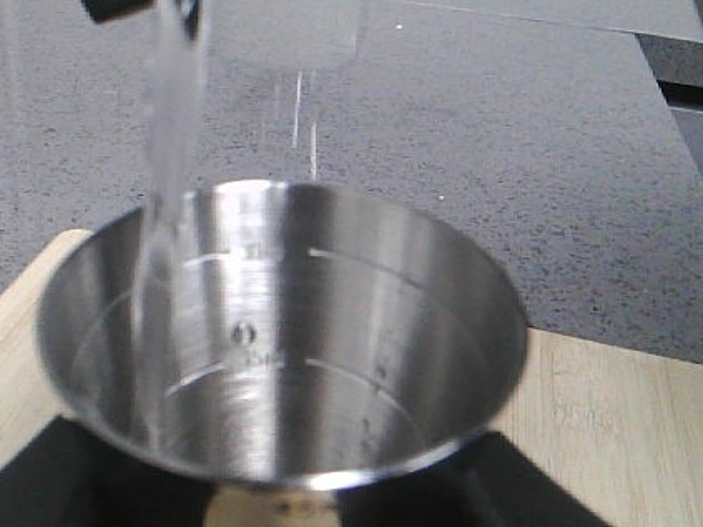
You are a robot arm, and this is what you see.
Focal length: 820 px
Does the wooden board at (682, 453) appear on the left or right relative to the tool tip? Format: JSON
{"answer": "right"}
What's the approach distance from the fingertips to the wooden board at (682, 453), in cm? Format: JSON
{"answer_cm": 11.5}
